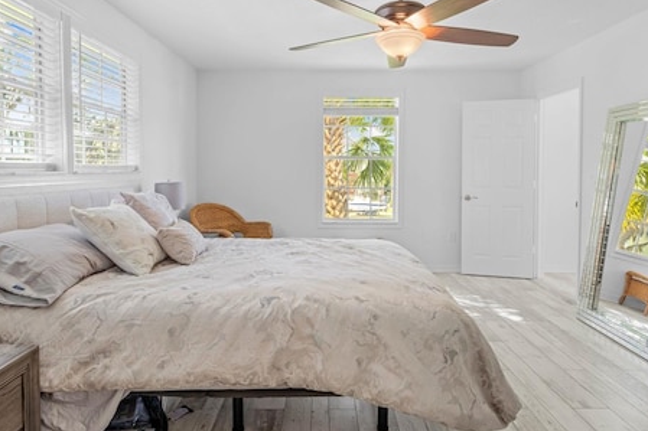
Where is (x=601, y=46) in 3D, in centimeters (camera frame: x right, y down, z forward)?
(253, -155, 401)

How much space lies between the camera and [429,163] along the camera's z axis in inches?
221

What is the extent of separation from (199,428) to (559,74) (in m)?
4.74

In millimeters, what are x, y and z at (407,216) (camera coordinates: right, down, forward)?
(1060, 9, 5677)

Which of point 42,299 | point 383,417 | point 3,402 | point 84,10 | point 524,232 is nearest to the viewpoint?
point 3,402

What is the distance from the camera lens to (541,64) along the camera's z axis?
5.06 meters

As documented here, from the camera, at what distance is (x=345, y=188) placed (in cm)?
573

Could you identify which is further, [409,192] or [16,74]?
[409,192]

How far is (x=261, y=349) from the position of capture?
185 centimetres

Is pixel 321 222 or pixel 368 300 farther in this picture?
pixel 321 222

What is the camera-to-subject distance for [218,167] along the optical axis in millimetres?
5621

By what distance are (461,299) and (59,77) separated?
12.7 feet

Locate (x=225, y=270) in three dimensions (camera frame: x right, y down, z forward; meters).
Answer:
(-0.53, 0.29, 2.43)

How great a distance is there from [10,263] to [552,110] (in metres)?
5.81

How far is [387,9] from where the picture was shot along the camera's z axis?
2.57 meters

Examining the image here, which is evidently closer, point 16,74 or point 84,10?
point 16,74

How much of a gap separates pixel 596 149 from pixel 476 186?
4.86 ft

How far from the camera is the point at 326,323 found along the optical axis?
187 cm

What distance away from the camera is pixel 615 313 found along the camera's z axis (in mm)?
3579

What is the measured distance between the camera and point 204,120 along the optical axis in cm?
556

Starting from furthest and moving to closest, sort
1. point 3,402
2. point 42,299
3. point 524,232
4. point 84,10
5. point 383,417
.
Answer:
point 524,232, point 84,10, point 383,417, point 42,299, point 3,402

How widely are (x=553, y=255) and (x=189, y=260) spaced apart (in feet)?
16.0

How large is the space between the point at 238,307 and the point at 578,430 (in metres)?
1.78
